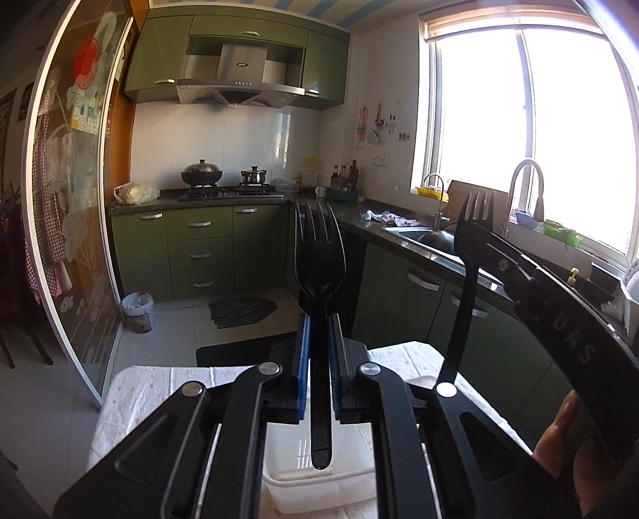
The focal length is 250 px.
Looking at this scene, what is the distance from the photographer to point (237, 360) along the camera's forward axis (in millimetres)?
1253

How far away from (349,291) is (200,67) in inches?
84.02

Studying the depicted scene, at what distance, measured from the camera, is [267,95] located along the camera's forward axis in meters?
1.533

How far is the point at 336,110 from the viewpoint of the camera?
74.26 inches

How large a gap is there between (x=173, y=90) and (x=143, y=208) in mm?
897

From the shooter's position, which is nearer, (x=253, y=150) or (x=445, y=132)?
(x=445, y=132)

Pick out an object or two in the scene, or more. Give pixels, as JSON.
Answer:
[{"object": "caddy", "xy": [351, 491]}]

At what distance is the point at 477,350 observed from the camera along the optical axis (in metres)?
0.548

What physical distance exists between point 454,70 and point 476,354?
1.591 meters

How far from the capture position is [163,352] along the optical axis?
1.181 metres

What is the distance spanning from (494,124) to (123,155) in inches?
98.26

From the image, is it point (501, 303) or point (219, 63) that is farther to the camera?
point (219, 63)

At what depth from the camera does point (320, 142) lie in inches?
84.67

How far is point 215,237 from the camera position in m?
1.555

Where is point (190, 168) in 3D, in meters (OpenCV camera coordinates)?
(-0.889, -0.655, 1.473)

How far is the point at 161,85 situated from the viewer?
3.583 ft

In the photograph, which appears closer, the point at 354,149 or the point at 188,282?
the point at 188,282

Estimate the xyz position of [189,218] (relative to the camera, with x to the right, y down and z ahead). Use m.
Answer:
(-0.827, -0.281, 1.422)
